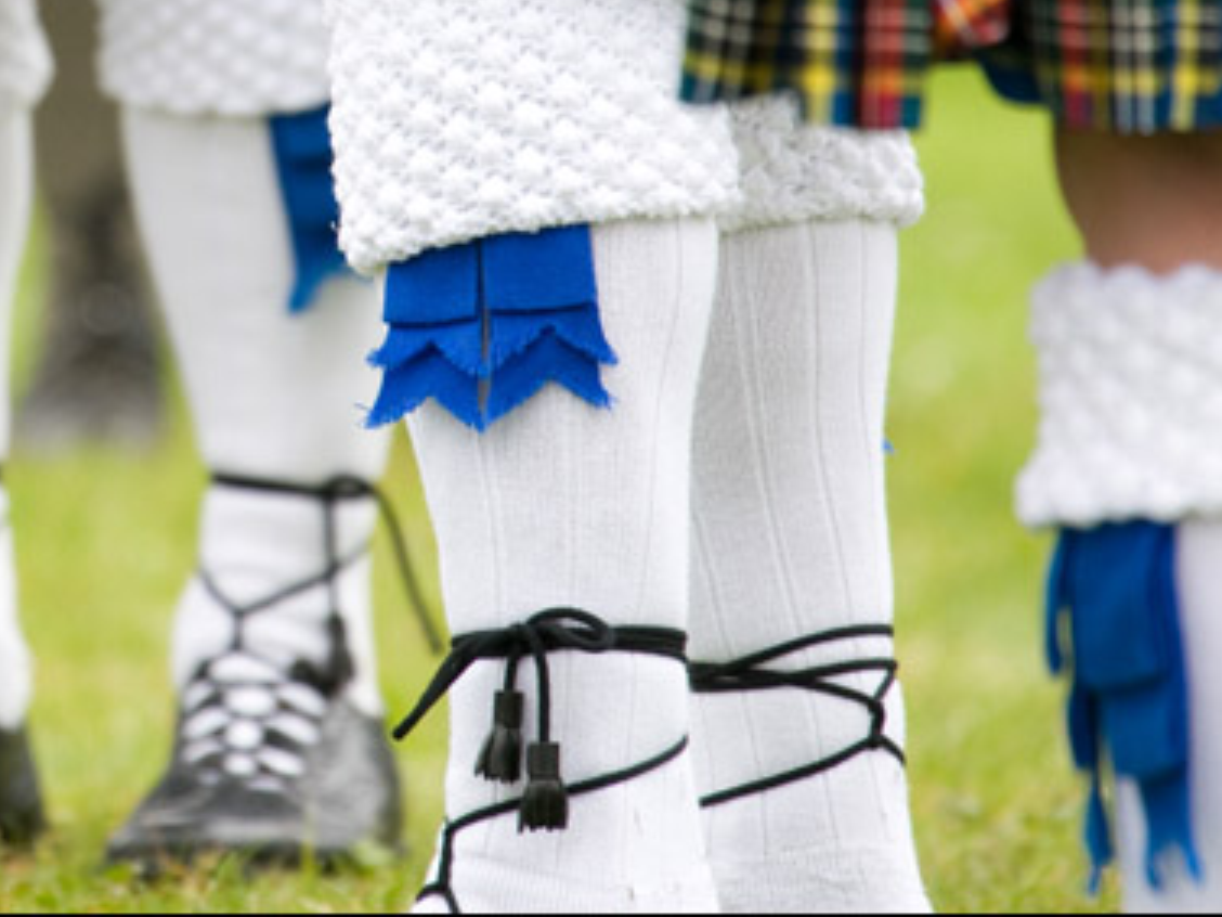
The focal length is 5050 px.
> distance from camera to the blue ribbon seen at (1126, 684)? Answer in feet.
5.9
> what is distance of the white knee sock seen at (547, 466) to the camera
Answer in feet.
5.5
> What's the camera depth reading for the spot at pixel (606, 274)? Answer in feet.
5.5
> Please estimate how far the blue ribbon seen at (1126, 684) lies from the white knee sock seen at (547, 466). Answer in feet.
0.9
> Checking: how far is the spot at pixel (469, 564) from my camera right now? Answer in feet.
5.6
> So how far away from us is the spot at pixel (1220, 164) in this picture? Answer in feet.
5.8
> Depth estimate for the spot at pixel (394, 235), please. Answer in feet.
5.5
